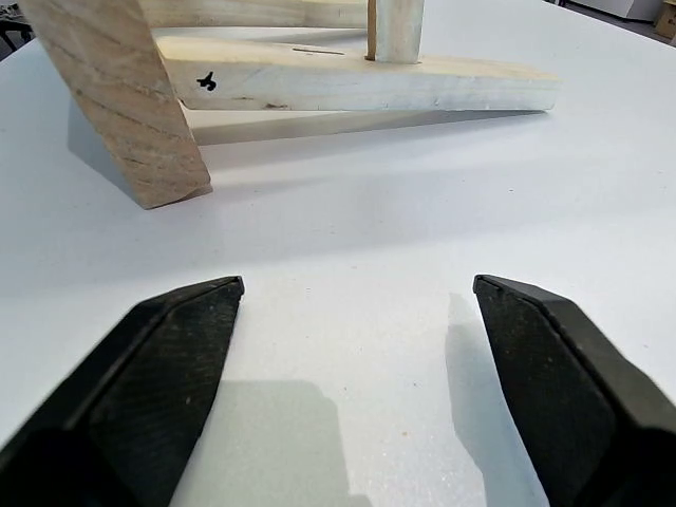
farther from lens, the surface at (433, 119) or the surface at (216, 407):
The surface at (433, 119)
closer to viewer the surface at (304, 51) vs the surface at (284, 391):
The surface at (284, 391)
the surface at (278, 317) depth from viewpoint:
10.7 cm
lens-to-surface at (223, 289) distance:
8.7 cm
